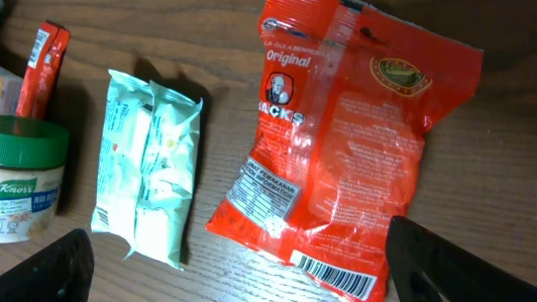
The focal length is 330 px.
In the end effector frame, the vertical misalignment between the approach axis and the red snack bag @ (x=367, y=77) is 3.0cm up.
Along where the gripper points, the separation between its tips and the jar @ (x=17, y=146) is 12.8cm.
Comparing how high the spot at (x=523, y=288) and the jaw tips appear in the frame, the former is lower.
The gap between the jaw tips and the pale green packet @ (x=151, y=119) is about 13.6cm.
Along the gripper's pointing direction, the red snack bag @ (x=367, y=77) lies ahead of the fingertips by 8.0cm.
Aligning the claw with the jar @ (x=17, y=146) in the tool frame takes 14.9cm left and 3.2cm down.
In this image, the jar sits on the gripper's left.
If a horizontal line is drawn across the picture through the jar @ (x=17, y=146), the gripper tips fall below it.
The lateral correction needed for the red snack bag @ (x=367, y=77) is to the right.
